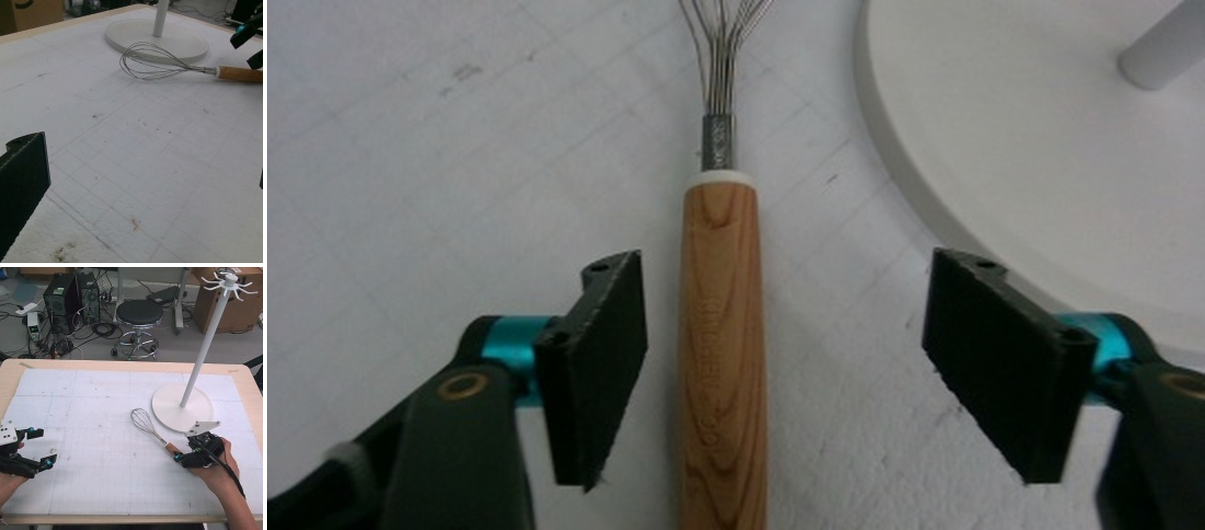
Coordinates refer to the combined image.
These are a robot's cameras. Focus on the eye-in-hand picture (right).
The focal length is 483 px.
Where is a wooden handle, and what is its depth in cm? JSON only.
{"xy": [721, 332], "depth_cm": 11.6}
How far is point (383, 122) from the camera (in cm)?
15.0
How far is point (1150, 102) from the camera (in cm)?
16.8
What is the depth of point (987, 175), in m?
0.151
